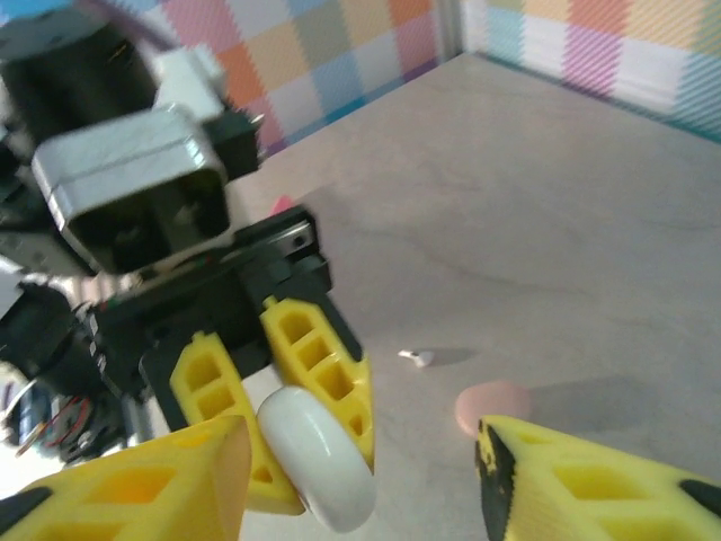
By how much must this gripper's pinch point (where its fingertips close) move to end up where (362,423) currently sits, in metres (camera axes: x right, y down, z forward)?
(0.001, 0.014, 0.051)

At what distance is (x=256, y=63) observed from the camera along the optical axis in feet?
2.34

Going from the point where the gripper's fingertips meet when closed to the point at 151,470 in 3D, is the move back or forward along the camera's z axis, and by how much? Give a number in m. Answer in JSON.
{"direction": "back", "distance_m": 0.023}

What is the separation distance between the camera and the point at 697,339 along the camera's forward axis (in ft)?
1.22

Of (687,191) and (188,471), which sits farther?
(687,191)

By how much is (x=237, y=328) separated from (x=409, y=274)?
1.106ft

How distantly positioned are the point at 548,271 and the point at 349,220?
0.840 ft

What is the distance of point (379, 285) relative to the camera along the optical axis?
1.650 ft

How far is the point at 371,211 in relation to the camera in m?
0.59

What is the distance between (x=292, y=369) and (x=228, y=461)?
2.78 inches

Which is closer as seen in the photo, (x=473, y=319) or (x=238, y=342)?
(x=238, y=342)

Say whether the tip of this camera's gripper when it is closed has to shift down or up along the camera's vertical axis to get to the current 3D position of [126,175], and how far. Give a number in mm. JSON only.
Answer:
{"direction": "up", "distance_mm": 59}

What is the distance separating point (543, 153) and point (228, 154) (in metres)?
0.54

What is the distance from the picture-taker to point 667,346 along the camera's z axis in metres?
0.37

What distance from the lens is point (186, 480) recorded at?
0.07 metres

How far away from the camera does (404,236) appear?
545 mm

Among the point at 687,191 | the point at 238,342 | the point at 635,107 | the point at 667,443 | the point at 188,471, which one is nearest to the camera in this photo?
the point at 188,471

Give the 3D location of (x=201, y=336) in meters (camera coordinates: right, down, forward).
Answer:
(-0.052, 0.022, 0.150)

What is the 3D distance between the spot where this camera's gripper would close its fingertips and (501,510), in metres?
0.03

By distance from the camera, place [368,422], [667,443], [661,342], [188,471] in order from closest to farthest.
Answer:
[188,471]
[368,422]
[667,443]
[661,342]

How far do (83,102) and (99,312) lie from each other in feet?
0.28

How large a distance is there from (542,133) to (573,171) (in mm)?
94

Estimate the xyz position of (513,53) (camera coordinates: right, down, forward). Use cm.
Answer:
(26.9, -37.2, 74.8)

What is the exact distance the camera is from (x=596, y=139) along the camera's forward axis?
571mm

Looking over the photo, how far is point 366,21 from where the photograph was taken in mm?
762

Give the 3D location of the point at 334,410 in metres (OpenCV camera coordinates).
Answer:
(-0.007, 0.045, 0.143)

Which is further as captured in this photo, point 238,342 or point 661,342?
point 661,342
